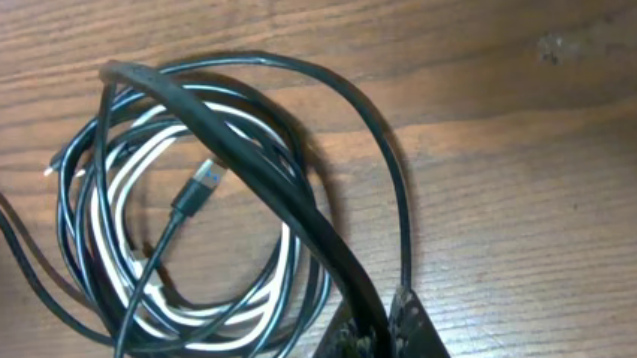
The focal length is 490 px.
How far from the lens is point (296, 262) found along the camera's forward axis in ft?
0.793

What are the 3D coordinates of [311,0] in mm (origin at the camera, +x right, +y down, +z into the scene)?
(-3, -92, 249)

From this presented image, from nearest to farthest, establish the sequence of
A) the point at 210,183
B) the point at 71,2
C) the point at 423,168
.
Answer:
the point at 423,168 → the point at 210,183 → the point at 71,2

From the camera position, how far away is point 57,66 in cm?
29.0

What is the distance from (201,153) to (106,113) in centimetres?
5.4

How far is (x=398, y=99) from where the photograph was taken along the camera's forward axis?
23.3 centimetres

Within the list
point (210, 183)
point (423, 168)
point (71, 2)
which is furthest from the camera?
point (71, 2)

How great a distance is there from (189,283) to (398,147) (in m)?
0.128

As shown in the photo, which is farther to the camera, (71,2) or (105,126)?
(71,2)

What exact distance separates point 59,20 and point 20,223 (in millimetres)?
118

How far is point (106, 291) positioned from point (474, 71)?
22.0cm

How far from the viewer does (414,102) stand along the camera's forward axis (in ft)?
0.758

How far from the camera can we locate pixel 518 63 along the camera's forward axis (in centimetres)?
21.8

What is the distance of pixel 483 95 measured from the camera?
222 millimetres

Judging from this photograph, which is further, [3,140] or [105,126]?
[3,140]

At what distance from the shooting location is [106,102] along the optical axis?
0.869 ft

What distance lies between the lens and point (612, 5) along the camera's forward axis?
0.208 metres

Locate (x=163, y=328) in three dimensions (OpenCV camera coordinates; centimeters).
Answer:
(-7.8, 7.7, 25.9)

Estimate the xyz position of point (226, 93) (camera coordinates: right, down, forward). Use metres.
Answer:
(-0.046, -0.044, 0.254)

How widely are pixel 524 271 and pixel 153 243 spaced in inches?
7.39

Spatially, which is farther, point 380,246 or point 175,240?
point 175,240

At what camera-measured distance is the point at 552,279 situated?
8.25 inches

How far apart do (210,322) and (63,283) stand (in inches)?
3.61
